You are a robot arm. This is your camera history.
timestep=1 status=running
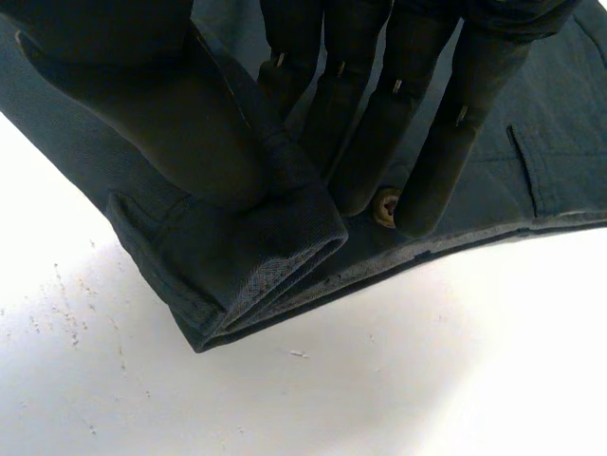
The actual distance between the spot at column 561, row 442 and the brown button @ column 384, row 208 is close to 5.5 inches.
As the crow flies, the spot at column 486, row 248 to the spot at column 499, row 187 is 1.3 inches.
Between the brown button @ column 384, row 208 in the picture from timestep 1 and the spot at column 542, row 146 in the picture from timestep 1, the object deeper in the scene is the spot at column 542, row 146 in the picture from timestep 1.
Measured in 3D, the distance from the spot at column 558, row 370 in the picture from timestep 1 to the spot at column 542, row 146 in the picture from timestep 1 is 4.8 inches.
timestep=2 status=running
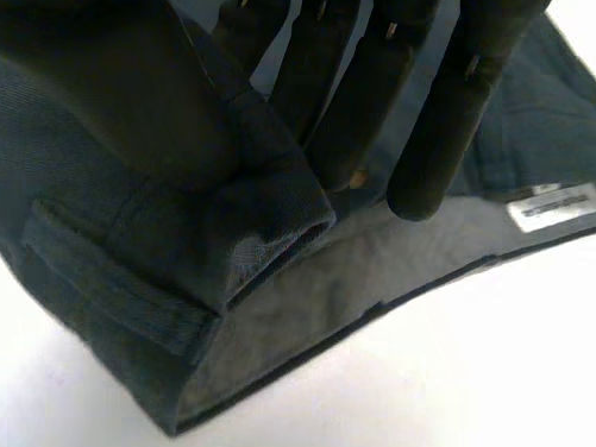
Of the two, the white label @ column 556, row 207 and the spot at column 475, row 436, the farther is the white label @ column 556, row 207.
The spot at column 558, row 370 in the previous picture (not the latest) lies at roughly 7.3 inches from the camera.
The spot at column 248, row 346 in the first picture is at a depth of 5.8 inches.
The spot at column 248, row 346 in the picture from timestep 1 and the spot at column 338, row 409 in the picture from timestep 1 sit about 1.8 inches from each other.
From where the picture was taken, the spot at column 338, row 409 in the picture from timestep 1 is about 6.0 inches away.
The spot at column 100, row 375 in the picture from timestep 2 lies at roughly 5.7 inches from the camera.
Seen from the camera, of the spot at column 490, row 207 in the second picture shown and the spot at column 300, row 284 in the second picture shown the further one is the spot at column 490, row 207 in the second picture shown.
